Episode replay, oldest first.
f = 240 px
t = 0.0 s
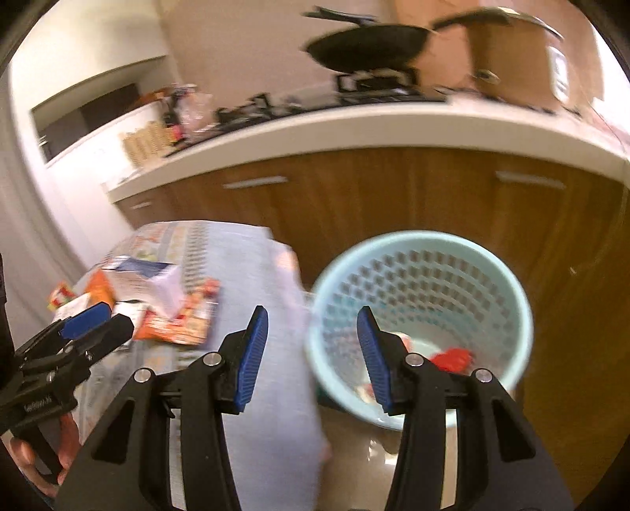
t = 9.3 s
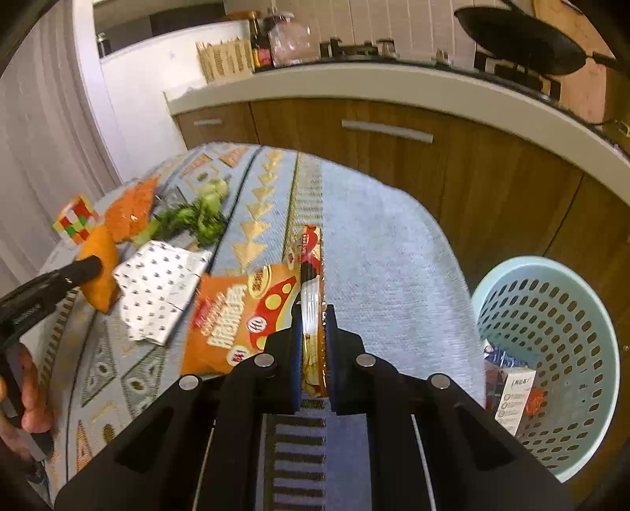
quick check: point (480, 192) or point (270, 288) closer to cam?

Point (270, 288).

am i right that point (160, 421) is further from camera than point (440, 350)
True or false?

False.

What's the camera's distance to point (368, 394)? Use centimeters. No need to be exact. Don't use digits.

Seven centimetres.

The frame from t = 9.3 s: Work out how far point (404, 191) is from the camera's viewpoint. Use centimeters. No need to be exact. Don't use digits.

Thirty-seven centimetres.

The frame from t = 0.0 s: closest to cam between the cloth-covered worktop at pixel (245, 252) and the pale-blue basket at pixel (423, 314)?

The cloth-covered worktop.

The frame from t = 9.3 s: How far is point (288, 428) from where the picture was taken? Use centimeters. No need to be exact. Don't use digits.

Ten centimetres.

